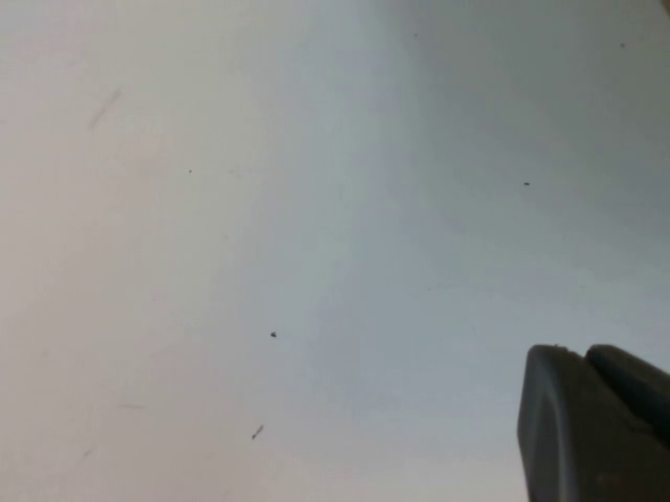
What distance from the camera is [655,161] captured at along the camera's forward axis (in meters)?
0.306

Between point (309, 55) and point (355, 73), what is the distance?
3.2 centimetres

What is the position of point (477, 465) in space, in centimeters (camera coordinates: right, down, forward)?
(5.7, 8.0, 24.4)

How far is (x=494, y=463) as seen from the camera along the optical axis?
0.243 metres

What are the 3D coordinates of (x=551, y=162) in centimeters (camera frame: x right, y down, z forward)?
(10.8, -4.6, 30.9)

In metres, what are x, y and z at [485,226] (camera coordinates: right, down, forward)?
(0.073, -0.015, 0.295)

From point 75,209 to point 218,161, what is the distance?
7.5 centimetres

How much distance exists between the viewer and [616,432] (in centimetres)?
8.4

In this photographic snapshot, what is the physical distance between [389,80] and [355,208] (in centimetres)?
8.8

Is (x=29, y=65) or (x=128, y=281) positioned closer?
(x=128, y=281)

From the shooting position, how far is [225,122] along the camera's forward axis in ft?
1.153

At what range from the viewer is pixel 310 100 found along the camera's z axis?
350mm

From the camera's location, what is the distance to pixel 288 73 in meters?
0.363

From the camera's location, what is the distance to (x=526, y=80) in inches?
13.36

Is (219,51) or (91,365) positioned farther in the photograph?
(219,51)

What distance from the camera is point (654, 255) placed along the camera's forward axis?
0.933ft

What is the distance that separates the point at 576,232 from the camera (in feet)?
0.951

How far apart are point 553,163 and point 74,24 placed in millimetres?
292

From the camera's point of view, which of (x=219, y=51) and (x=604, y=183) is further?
(x=219, y=51)

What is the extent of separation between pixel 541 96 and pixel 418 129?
0.067 meters

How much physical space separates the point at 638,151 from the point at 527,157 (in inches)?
2.07
